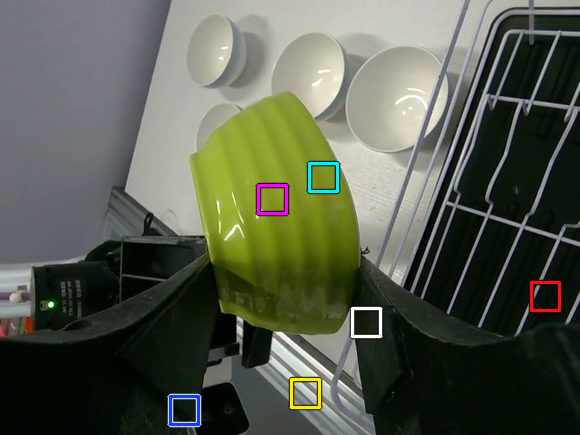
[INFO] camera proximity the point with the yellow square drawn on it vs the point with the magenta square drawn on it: The point with the magenta square drawn on it
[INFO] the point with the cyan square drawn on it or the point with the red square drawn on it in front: The point with the cyan square drawn on it
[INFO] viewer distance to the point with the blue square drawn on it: 101 mm
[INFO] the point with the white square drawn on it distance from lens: 108 mm
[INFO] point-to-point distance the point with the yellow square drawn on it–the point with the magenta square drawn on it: 492 mm
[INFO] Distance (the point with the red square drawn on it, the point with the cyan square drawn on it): 297 mm
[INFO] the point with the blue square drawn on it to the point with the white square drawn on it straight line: 58 mm
